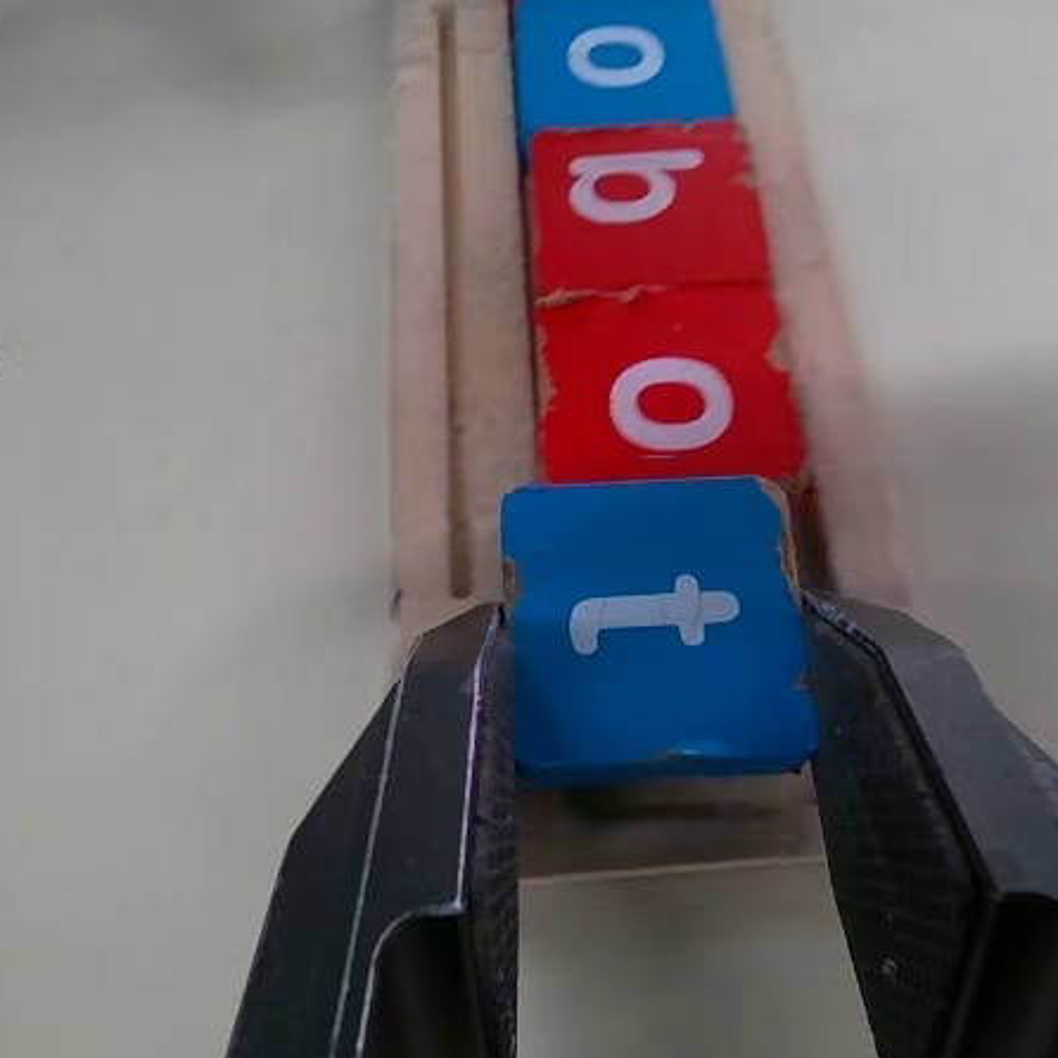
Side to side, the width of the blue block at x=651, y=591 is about 2.9 cm.
